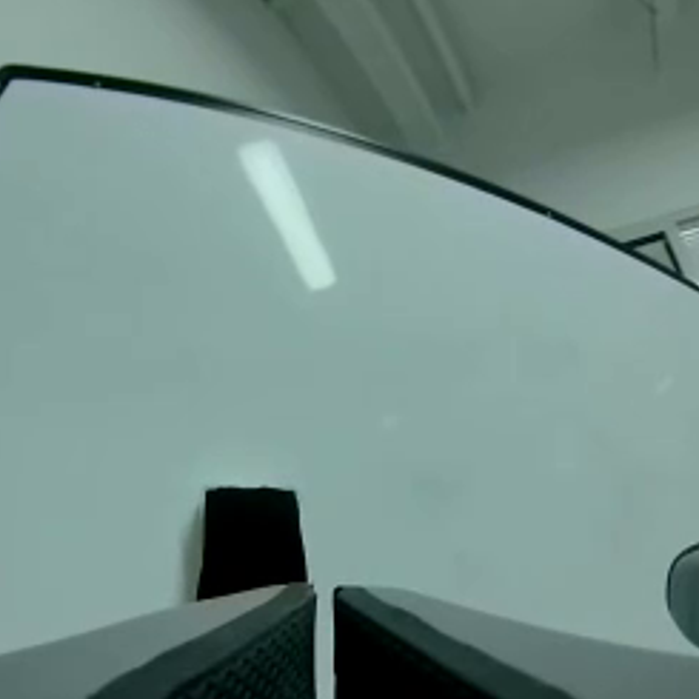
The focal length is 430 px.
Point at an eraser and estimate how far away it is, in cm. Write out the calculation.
Location: (249, 543)
Opposite edges: (201, 542), (300, 542)
Span in the image = 300 - 201 = 99 px
Physical span ≈ 5.4 cm
Depth = focal length × physical span / span in the image = 430 × 5.4 / 99 = 23.5 cm
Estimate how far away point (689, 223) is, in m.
1.405
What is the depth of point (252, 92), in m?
1.321
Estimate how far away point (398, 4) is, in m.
1.587
